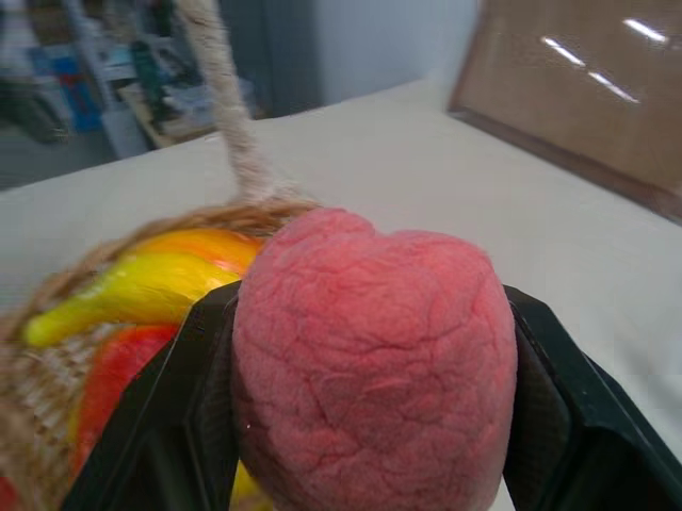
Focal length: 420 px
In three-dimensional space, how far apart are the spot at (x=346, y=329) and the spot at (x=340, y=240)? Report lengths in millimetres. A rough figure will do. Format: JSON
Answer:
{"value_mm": 18}
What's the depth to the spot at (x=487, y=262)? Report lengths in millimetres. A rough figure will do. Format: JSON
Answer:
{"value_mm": 75}
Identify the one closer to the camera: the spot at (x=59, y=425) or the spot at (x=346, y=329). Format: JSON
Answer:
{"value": "spot at (x=346, y=329)"}
